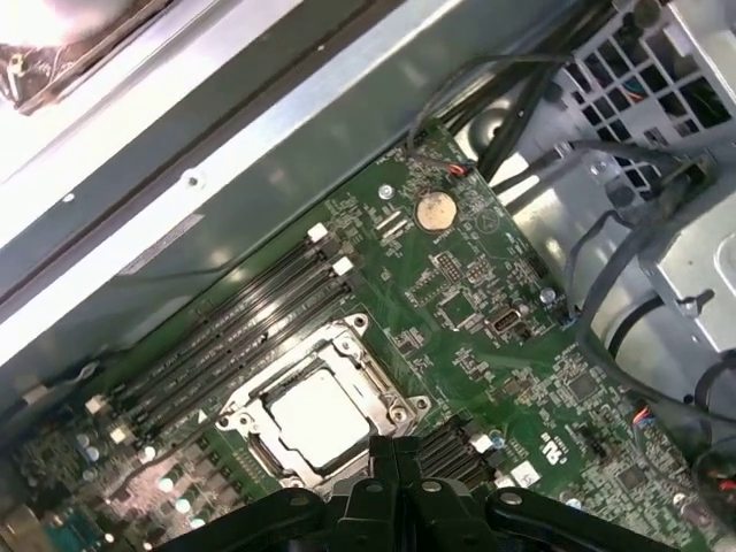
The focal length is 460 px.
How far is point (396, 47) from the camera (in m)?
0.089
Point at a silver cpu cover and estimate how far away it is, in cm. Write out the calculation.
Location: (311, 411)
Opposite edges: (257, 459), (382, 367)
Size in the image = √((382 − 257)² + (459 − 367)²) = 155 px
Physical size ≈ 8.5 cm
Depth = focal length × physical size ÷ size in the image = 460 × 8.5 ÷ 155 = 25.2 cm
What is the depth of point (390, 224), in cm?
23.9
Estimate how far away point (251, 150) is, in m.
0.092
